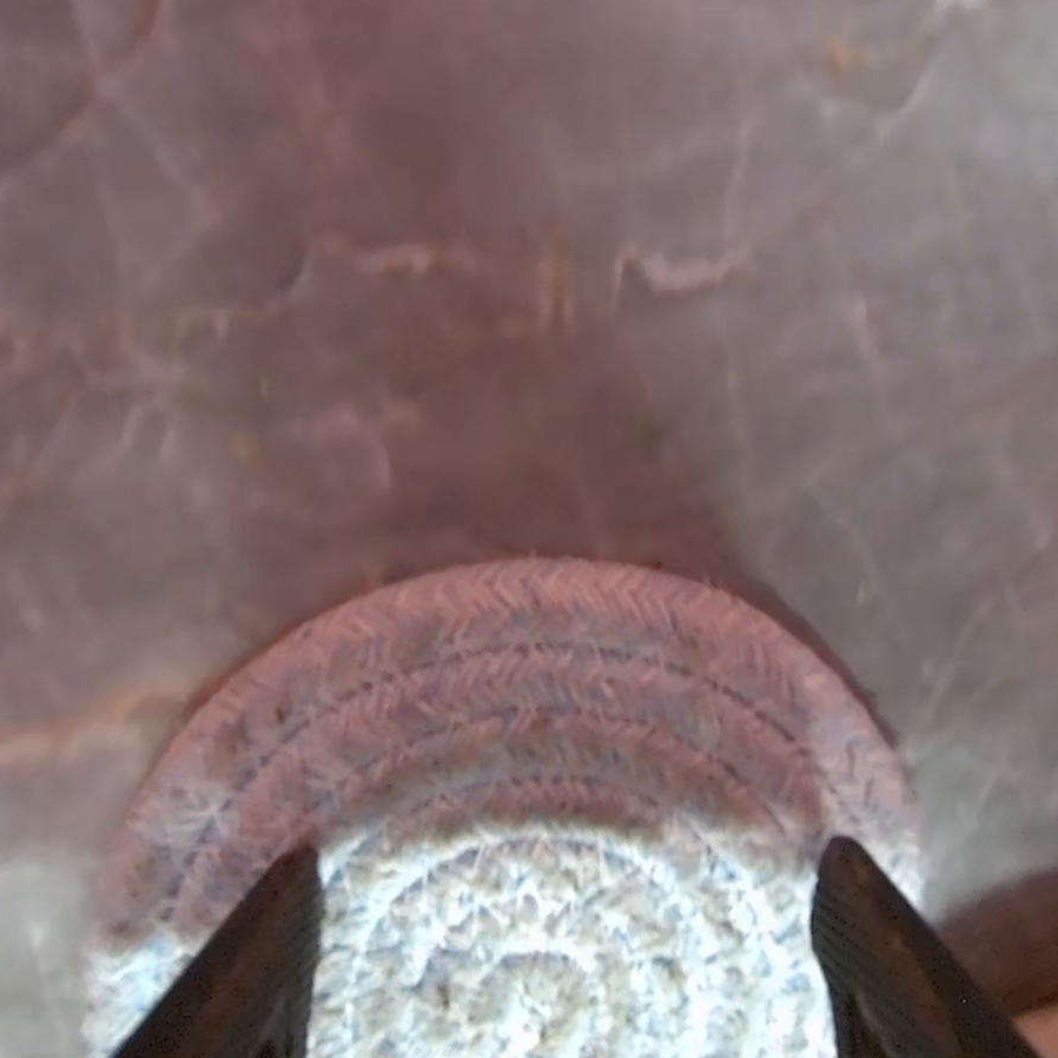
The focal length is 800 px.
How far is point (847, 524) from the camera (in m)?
0.099
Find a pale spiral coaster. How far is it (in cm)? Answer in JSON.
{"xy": [550, 954], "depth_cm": 10.0}
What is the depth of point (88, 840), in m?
0.098
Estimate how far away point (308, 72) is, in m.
0.085
